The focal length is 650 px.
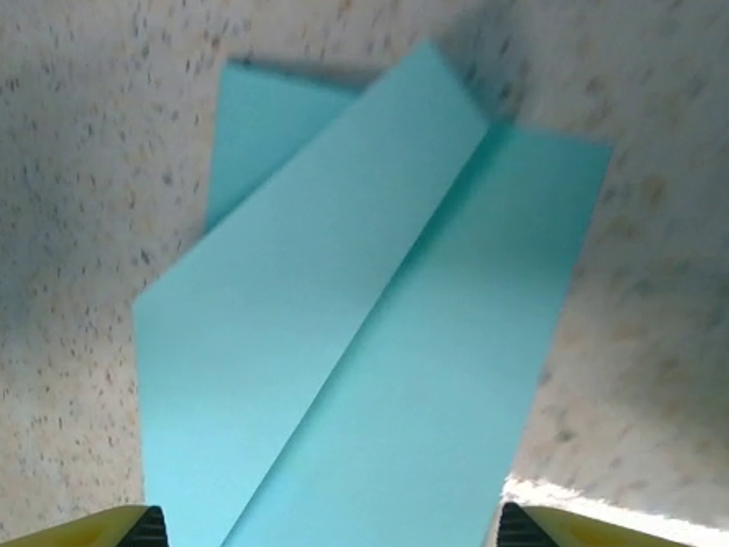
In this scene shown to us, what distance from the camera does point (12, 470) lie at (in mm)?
277

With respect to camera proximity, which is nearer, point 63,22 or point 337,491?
point 337,491

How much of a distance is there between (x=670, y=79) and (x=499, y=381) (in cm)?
6.0

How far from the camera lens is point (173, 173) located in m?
0.176

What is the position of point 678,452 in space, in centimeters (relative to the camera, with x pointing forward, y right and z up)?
(10.9, 5.3, -3.0)

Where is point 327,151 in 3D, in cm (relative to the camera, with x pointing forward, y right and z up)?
(12.9, -0.8, 2.4)

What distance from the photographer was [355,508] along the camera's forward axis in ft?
0.507

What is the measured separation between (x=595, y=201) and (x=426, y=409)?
5.5cm

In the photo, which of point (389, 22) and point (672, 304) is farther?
point (389, 22)

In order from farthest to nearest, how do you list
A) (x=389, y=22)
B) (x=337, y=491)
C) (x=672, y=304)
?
(x=337, y=491)
(x=389, y=22)
(x=672, y=304)

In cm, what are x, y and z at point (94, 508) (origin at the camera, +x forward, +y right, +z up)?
(23.6, -10.4, -9.0)

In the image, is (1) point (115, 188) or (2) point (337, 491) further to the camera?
(1) point (115, 188)

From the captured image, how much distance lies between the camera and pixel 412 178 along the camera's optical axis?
12.4 cm

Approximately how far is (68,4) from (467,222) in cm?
14.9

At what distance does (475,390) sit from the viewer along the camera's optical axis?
13.0cm

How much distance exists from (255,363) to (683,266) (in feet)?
0.305

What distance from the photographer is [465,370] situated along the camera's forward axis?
5.15 inches

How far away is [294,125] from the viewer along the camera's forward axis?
147 mm

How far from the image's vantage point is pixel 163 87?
17.3 centimetres

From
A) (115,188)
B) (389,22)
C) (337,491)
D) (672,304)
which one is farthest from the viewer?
(115,188)

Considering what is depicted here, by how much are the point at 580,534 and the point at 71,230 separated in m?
0.191

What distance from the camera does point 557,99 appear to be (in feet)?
0.369

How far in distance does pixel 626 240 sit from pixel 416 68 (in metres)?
0.046
